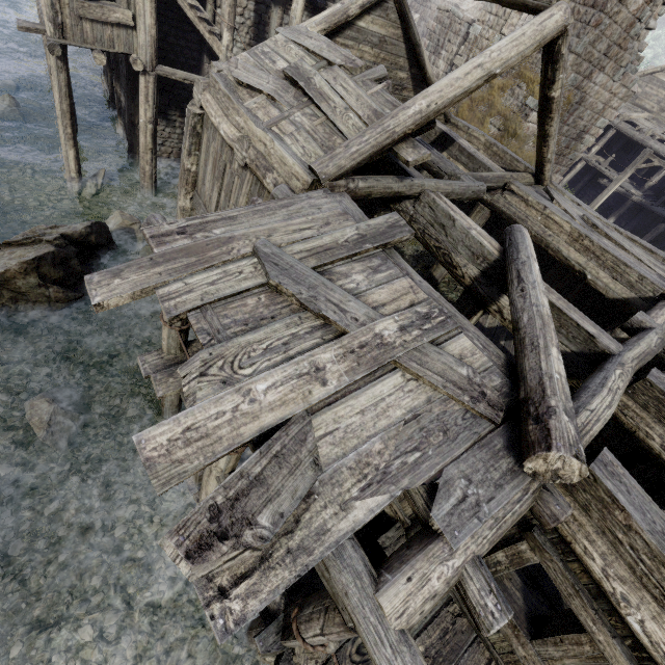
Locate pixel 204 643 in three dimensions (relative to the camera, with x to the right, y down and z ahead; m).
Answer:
(-2.15, 5.22, 5.58)

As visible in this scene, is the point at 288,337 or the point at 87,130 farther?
the point at 87,130

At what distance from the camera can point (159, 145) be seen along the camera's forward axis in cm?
1399

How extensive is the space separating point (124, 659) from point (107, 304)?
5815 mm

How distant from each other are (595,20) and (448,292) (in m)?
11.5

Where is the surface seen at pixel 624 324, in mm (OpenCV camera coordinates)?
(5240, -140, 5957)

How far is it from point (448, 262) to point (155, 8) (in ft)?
36.7

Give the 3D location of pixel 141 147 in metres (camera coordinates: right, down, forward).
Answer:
(-6.78, -6.59, 11.82)

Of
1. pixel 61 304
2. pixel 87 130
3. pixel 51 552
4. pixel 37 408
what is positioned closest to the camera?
pixel 51 552

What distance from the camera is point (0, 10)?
19953 millimetres

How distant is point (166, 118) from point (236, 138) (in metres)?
9.54

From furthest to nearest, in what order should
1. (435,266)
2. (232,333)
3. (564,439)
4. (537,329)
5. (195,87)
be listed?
(435,266), (195,87), (537,329), (232,333), (564,439)

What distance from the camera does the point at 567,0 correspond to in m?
5.69

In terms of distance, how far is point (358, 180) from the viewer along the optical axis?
5648 millimetres

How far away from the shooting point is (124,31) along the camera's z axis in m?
9.66

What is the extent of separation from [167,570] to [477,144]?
14.7 m

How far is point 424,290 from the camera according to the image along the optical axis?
4.29 m

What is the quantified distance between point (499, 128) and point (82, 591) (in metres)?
21.3

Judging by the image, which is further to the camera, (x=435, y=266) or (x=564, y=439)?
(x=435, y=266)

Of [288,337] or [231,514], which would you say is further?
[288,337]

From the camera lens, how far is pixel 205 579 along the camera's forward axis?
2.18 meters

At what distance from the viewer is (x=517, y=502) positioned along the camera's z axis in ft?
9.45

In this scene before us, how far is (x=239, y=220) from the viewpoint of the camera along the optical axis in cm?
439
